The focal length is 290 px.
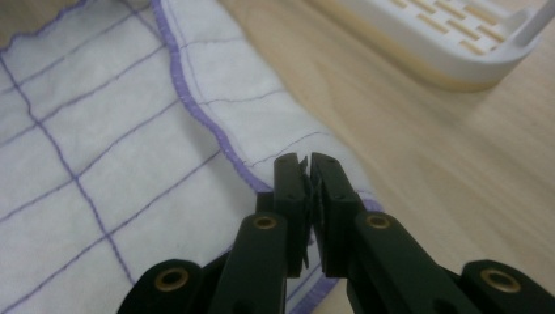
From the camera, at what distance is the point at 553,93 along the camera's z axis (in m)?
0.168

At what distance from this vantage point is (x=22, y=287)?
13.5 cm

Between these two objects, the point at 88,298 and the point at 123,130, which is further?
the point at 123,130

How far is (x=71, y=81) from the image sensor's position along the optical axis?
0.605 feet

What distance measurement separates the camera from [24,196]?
0.503 feet

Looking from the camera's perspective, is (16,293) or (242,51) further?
(242,51)

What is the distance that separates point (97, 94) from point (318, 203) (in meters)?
0.167

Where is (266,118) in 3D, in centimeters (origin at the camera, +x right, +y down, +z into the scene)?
(-0.6, -2.0, 14.8)

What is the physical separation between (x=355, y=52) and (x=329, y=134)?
65 millimetres

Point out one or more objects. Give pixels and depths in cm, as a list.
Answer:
- cloth (98, 149): 16.3 cm

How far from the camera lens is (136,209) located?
148mm

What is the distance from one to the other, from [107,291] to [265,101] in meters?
0.122

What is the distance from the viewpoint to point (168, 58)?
0.189 m

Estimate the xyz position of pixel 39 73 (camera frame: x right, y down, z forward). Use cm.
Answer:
(-15.8, -5.5, 18.8)

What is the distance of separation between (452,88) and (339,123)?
7.1cm

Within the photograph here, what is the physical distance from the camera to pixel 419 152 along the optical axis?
0.510 feet

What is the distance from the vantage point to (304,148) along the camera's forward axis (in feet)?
0.436
